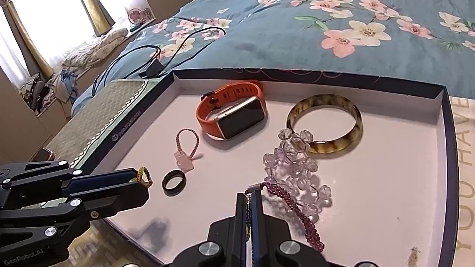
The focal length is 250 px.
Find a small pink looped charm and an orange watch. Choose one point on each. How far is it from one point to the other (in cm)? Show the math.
Small pink looped charm: pixel (184, 162), depth: about 21.5 cm
Orange watch: pixel (247, 111), depth: about 21.5 cm
Offset across the image: about 7.1 cm
Depth offset = 21.5 - 21.5 = 0.0 cm
Straight-line distance = sqrt(offset across the image^2 + depth offset^2) = sqrt(7.1^2 + 0.0^2) = 7.1 cm
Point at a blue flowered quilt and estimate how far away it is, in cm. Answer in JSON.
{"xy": [394, 7], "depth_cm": 52.3}
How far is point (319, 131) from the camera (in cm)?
19.6
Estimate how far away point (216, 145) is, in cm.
22.3
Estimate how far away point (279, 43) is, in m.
0.448
